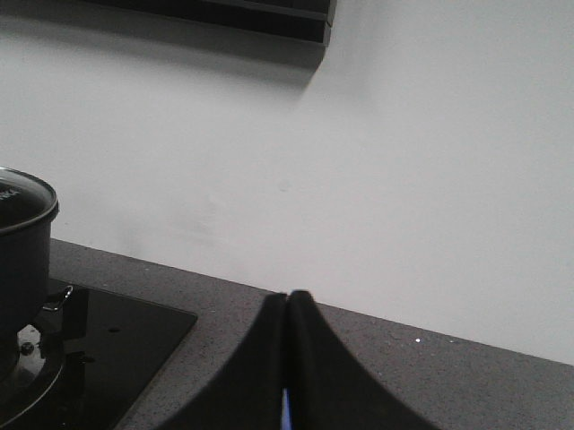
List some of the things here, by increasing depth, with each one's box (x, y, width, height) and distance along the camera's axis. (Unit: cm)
- black cooking pot: [0, 168, 58, 172], 31.7 cm
- black stovetop: [4, 285, 192, 145], 41.5 cm

